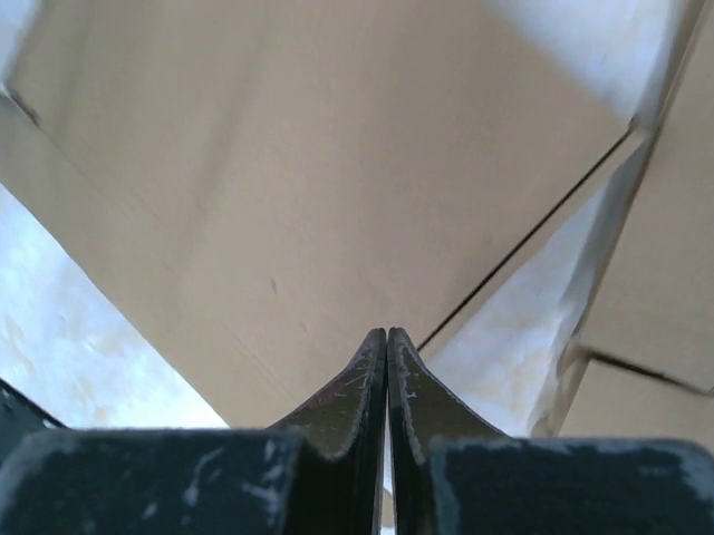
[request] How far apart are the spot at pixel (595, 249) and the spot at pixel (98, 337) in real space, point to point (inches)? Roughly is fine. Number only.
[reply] 13
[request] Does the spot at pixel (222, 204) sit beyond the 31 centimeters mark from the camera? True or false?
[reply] False.
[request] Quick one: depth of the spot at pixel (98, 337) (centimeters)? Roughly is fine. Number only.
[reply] 36
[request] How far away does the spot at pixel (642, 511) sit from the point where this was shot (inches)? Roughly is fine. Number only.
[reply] 1
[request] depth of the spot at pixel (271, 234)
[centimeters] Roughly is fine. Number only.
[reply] 23
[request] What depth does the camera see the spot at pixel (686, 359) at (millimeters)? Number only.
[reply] 190
